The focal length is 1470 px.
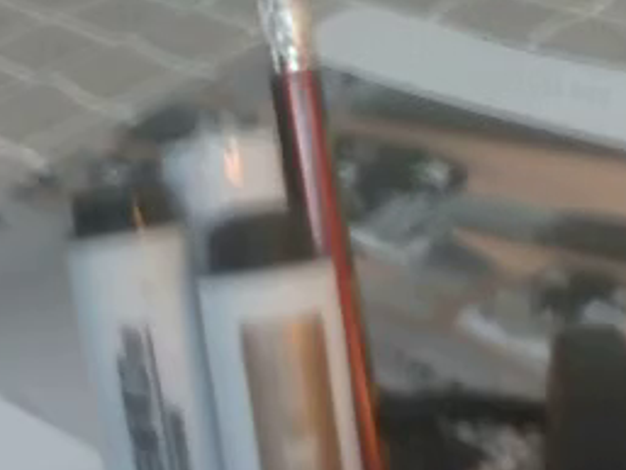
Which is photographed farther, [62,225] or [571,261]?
[62,225]

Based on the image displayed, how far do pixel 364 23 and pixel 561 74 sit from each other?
0.092 metres

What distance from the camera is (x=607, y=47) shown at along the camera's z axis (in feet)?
1.715

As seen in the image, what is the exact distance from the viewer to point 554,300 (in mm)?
386

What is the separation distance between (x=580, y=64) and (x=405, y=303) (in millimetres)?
153

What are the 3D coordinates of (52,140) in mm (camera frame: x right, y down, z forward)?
(-91, -33, 513)

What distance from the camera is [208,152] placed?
7.76 inches

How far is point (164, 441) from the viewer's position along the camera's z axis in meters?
0.184

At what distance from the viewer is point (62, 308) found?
417 millimetres

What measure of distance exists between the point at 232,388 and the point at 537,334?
20.3 cm

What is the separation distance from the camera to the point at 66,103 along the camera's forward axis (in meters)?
0.539

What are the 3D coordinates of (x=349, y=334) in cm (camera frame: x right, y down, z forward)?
(0.5, 1.3, 19.3)

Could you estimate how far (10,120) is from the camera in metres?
0.532

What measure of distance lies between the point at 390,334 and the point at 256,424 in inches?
8.04

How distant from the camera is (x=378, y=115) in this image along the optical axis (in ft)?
1.619

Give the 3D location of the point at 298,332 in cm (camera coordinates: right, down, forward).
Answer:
(-0.2, 1.2, 18.2)

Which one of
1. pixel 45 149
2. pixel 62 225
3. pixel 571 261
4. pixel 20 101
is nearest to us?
pixel 571 261

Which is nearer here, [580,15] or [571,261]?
[571,261]

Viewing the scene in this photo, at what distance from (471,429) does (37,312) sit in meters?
0.233

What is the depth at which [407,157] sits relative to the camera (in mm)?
467

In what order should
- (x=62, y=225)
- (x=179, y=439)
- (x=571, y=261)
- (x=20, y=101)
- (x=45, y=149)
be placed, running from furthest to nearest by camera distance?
(x=20, y=101) > (x=45, y=149) > (x=62, y=225) > (x=571, y=261) > (x=179, y=439)

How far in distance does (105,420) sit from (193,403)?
0.038 feet

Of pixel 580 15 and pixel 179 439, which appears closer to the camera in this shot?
pixel 179 439
